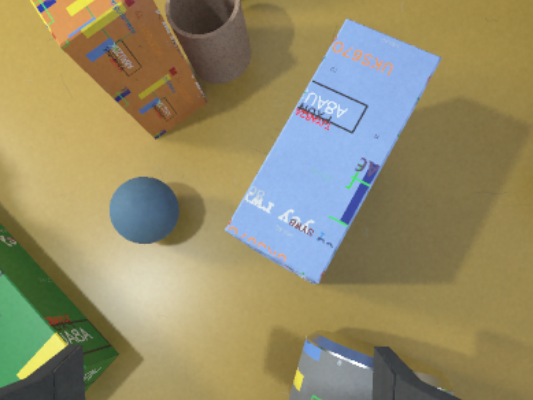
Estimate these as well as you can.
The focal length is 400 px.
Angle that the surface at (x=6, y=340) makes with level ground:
0 deg
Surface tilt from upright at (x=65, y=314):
0 deg
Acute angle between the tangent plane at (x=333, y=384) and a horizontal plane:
35 deg
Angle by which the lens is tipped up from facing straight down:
13 deg
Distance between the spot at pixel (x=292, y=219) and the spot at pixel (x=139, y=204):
12.2 centimetres
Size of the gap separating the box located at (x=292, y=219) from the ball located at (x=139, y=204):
5.6 centimetres
